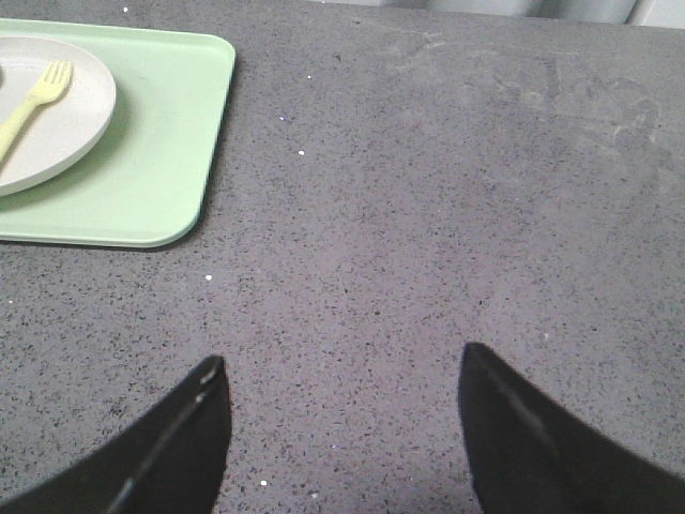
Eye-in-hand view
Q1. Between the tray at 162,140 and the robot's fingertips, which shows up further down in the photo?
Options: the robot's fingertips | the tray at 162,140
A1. the robot's fingertips

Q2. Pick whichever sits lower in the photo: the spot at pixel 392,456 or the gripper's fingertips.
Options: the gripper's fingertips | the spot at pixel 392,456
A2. the spot at pixel 392,456

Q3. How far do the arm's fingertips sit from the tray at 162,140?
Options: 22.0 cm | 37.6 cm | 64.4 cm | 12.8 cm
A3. 37.6 cm

